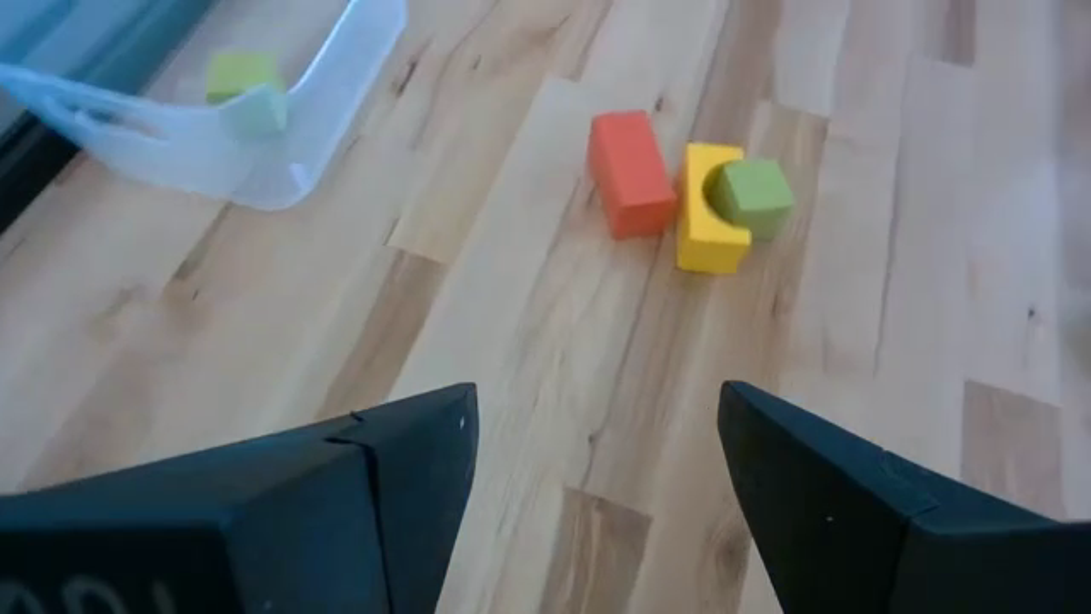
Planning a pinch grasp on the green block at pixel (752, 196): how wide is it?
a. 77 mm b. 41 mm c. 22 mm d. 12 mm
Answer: b.
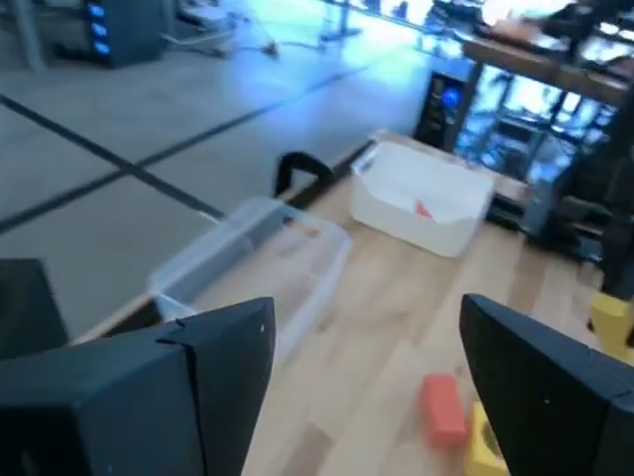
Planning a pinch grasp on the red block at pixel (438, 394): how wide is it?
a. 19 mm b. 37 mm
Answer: b.
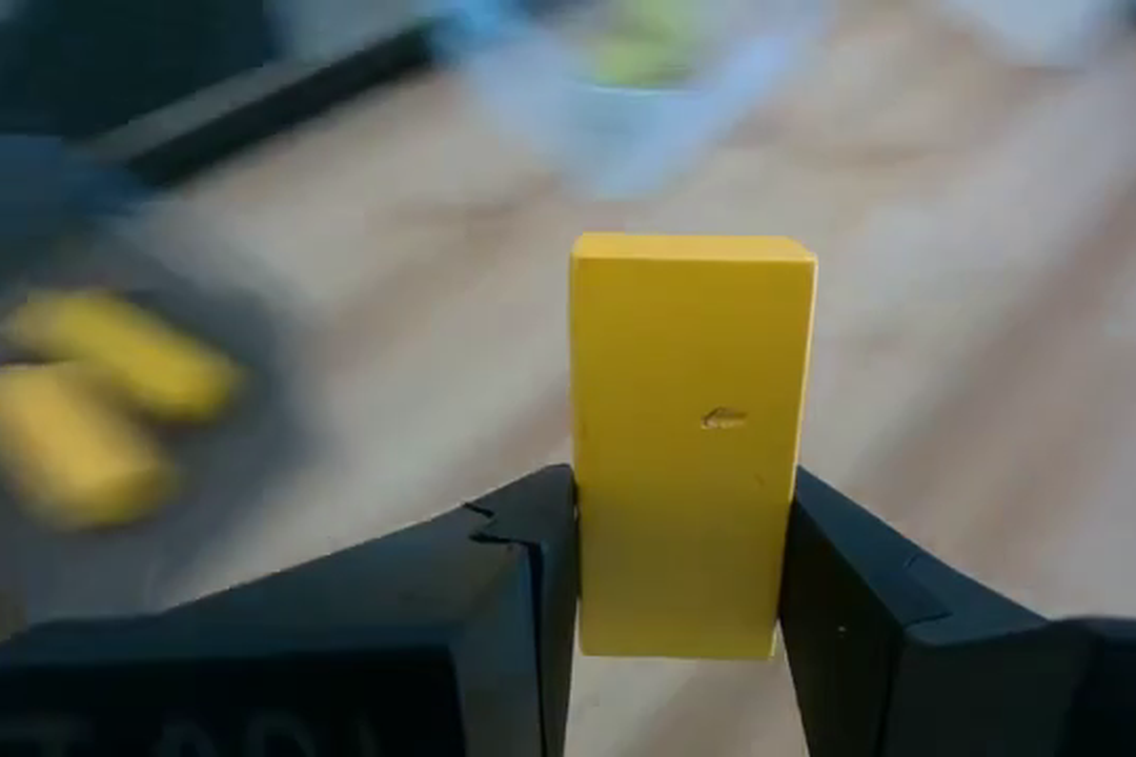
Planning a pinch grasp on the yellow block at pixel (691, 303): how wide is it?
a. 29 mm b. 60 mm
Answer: a.
